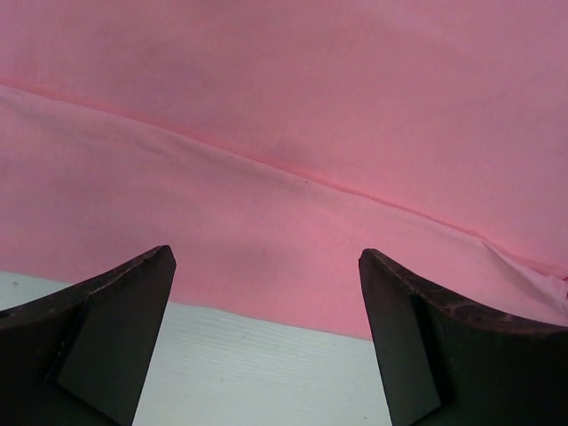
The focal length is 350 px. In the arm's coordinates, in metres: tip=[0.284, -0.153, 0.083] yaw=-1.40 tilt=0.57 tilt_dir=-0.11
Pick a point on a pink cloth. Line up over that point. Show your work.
Pink cloth: at (332, 113)
Going straight down, the gripper lands at: (250, 207)
Gap right in the image ≈ 0.048 m
Gap up in the image ≈ 0.055 m
Image right, in the arm's axes = (cos(yaw), sin(yaw)) = (cos(-1.40), sin(-1.40)) = (0.170, -0.985)
Image up, in the arm's axes = (-sin(yaw), cos(yaw)) = (0.985, 0.170)
Move = gap right · image right + gap up · image up = 0.048 · (0.170, -0.985) + 0.055 · (0.985, 0.170) = (0.062, -0.038) m
Goal = tip + move = (0.284, -0.153) + (0.062, -0.038) = (0.346, -0.191) m
Distance to move = √(0.062² + (-0.038)²) = 0.073 m
Lined up before the move (within 0.02 m)? 0.073 ≥ 0.02, so no
